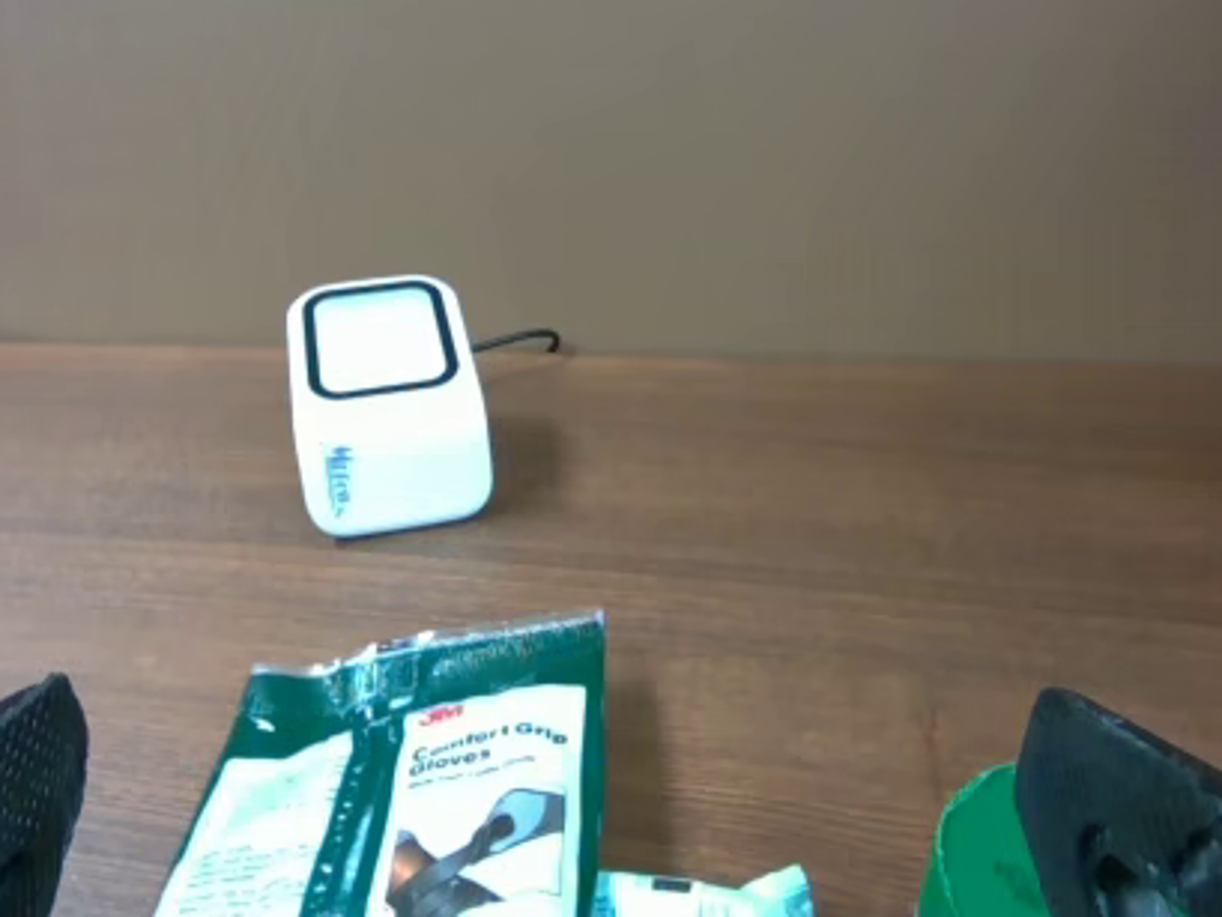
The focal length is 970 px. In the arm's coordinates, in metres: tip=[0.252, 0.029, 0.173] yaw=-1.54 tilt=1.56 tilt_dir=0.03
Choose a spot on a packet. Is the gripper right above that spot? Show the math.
Packet: at (398, 804)
Going straight down, the gripper lands: below the image
Offset right in the image ~ -0.053 m
Offset up in the image ~ 0.134 m
Image right, in the arm's axes = (cos(yaw), sin(yaw)) = (cos(-1.54), sin(-1.54)) = (0.031, -1.000)
Image up, in the arm's axes = (-sin(yaw), cos(yaw)) = (1.000, 0.031)
Move = offset right * image right + offset up * image up = -0.053 * (0.031, -1.000) + 0.134 * (1.000, 0.031) = (0.132, 0.057) m
Target = tip + move = (0.252, 0.029) + (0.132, 0.057) = (0.384, 0.086) m
Length of the move = sqrt(0.132**2 + 0.057**2) = 0.144 m
Lined up (within 0.02 m)? 0.144 >= 0.02, so no
